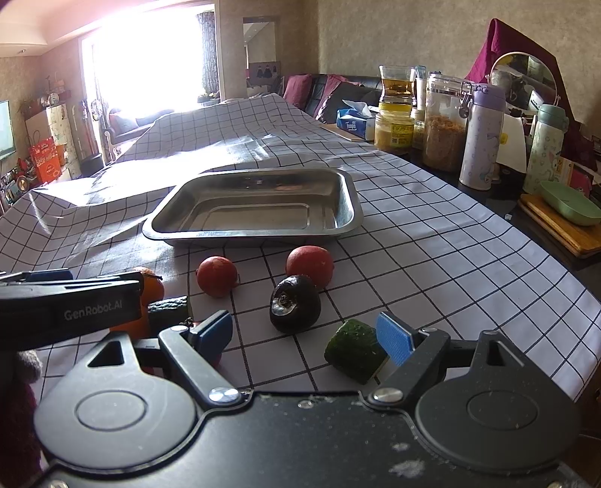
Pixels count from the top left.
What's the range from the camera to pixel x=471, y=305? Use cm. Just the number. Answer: 21.8
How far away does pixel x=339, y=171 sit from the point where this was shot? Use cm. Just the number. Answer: 38.8
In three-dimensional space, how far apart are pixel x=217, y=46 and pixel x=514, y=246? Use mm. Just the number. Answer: 4226
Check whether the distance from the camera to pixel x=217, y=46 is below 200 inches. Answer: Yes
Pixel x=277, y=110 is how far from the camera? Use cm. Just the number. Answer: 85.4
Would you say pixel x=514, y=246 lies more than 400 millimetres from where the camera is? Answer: No
